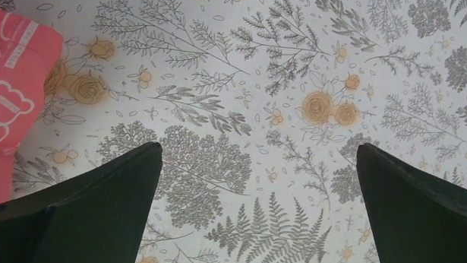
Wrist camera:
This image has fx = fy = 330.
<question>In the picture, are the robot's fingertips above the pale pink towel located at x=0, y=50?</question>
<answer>no</answer>
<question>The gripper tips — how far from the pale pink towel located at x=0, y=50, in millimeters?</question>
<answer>about 213 mm</answer>
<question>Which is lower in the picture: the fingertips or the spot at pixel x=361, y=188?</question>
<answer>the spot at pixel x=361, y=188</answer>
